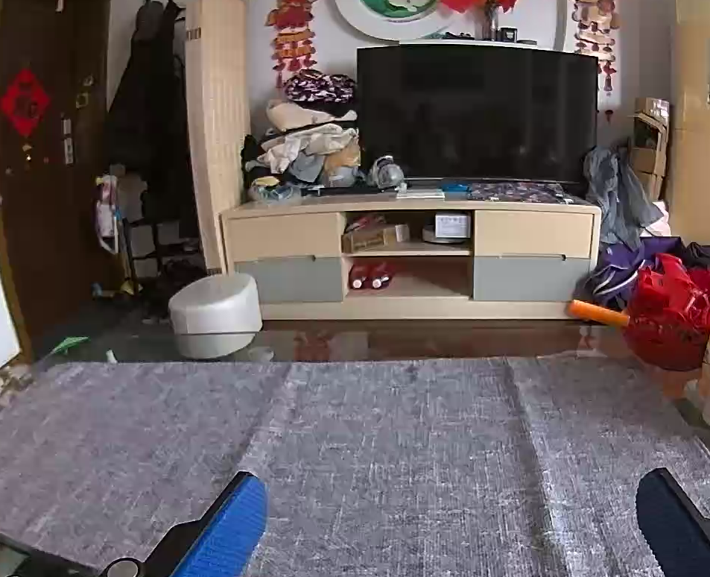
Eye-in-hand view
Give the pixel coordinates of a bare grey cloth. (367,456)
